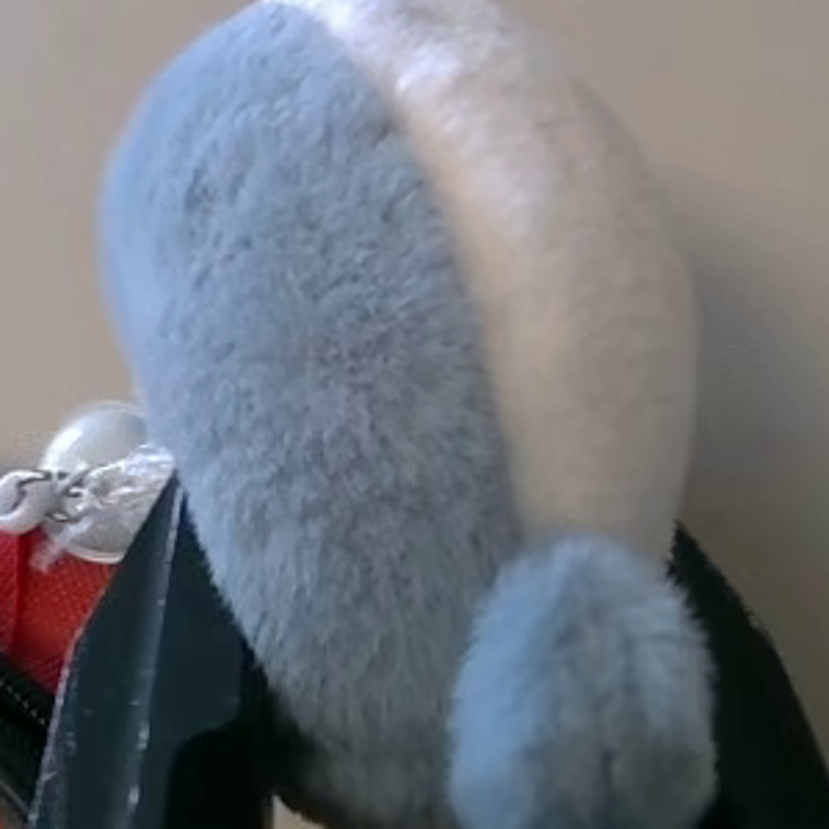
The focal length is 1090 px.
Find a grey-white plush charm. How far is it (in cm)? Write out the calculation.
Pixel: (399, 291)
Edges: (195, 521), (691, 360)
Span in pixels = sqrt((691 - 195)^2 + (521 - 360)^2) = 521 px
Actual span: about 4.3 cm
Depth = focal length * actual span / span in pixels = 1090 * 4.3 / 521 = 9.0 cm
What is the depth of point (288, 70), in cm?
9.7
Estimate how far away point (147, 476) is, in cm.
15.1
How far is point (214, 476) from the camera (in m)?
0.092
